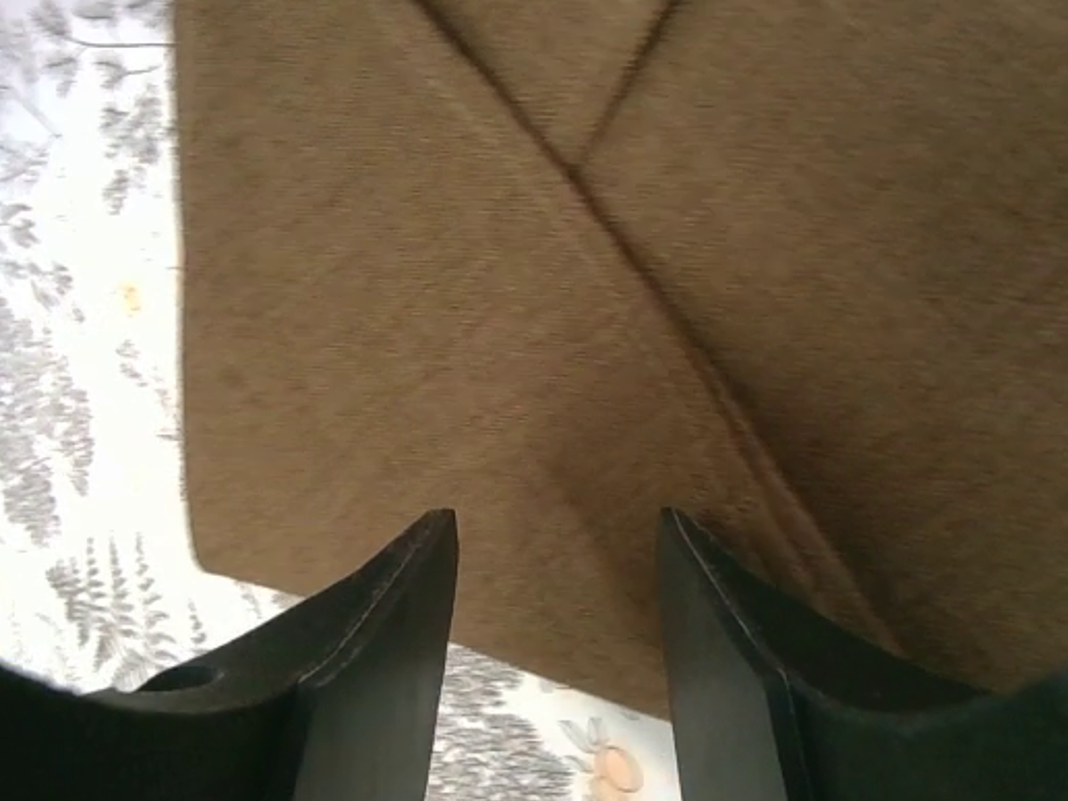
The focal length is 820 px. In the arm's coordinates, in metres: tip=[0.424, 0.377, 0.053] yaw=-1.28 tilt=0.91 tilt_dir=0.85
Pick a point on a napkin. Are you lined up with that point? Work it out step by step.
Napkin: at (520, 228)
Going straight down, the gripper lands at: (623, 501)
Offset right in the image ≈ -0.024 m
Offset up in the image ≈ 0.057 m
Image right, in the arm's axes = (cos(yaw), sin(yaw)) = (cos(-1.28), sin(-1.28)) = (0.287, -0.958)
Image up, in the arm's axes = (-sin(yaw), cos(yaw)) = (0.958, 0.287)
Move = offset right × image right + offset up × image up = -0.024 × (0.287, -0.958) + 0.057 × (0.958, 0.287) = (0.048, 0.039) m
New position = tip + move = (0.424, 0.377) + (0.048, 0.039) = (0.472, 0.416) m
Distance to move = √(0.048² + 0.039²) = 0.062 m
Lined up (within 0.02 m)? 0.062 ≥ 0.02, so no
